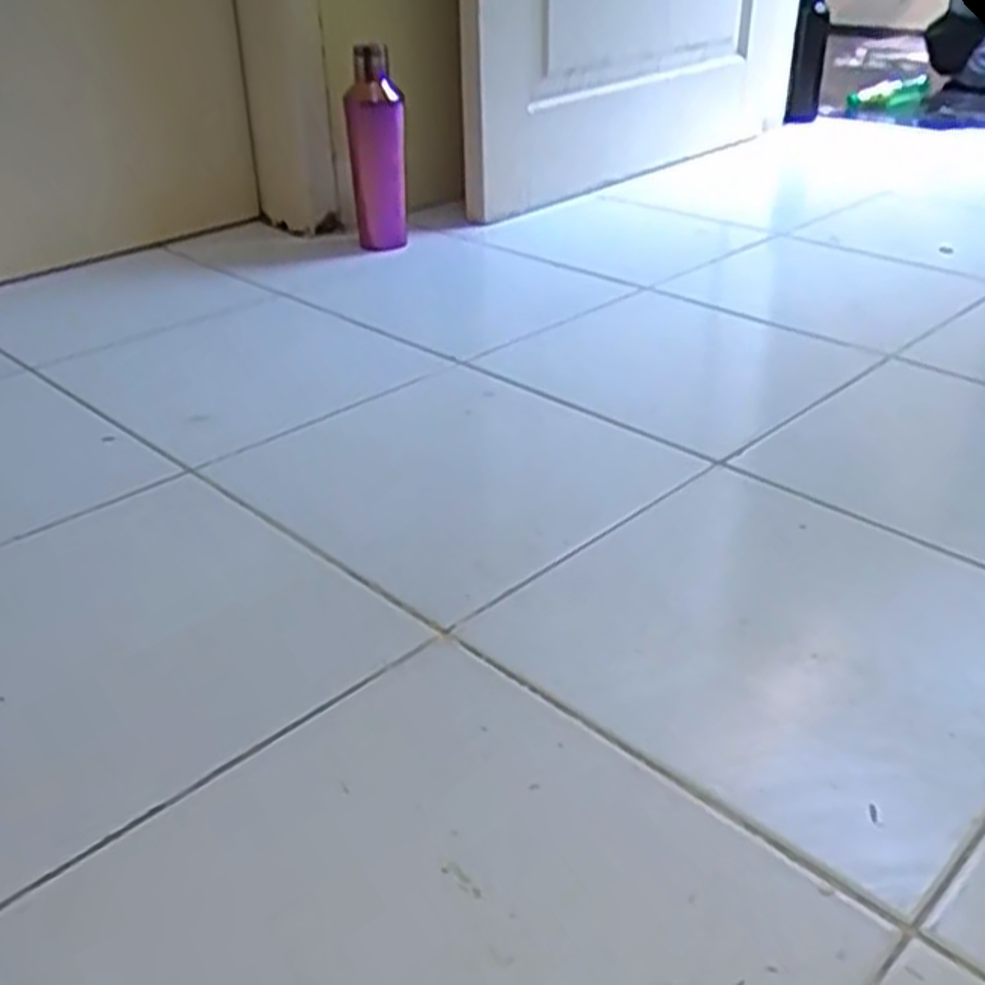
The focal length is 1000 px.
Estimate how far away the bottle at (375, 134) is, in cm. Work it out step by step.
Edge pixels: (367, 43), (387, 250)
Actual size ~ 25.8 cm
Size in pixels = sqrt((387 - 367)**2 + (250 - 43)**2) = 208 px
Distance from the camera = focal length * actual size / size in pixels = 1000 * 25.8 / 208 = 124.0 cm
